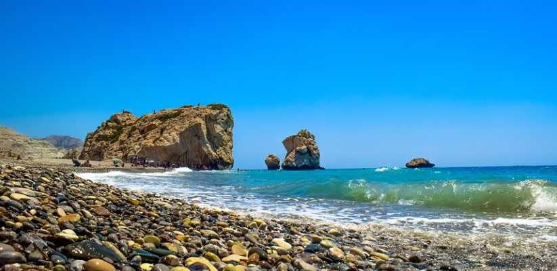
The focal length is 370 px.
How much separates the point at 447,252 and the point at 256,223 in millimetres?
3393

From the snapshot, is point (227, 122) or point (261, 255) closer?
point (261, 255)

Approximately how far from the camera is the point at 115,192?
9695 mm

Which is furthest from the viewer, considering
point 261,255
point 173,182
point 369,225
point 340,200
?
point 173,182

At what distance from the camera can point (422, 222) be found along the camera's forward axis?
8484mm

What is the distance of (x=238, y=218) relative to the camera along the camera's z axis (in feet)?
25.6

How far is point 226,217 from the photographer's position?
7871mm

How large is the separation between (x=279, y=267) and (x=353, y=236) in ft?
9.34

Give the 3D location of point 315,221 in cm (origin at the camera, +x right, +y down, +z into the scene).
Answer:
(86, 200, 846)

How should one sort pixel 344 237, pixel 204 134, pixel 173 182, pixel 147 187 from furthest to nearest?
pixel 204 134 → pixel 173 182 → pixel 147 187 → pixel 344 237

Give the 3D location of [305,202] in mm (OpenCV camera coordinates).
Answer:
(916, 2278, 12375)

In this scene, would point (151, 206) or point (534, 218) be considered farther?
point (534, 218)

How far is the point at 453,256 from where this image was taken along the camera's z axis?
544 cm

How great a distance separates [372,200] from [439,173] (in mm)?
34901

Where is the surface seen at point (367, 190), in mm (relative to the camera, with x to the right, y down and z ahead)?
(3603, 2214, 14867)

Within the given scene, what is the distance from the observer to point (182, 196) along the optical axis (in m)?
13.1

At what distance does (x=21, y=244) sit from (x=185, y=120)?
6776cm

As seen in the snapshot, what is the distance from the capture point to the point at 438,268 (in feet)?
15.7

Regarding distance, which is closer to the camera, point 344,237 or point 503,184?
point 344,237

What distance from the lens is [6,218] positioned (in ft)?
13.6

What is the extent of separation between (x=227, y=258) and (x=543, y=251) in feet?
16.2

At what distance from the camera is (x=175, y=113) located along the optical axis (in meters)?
74.4

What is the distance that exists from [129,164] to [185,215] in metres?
57.4
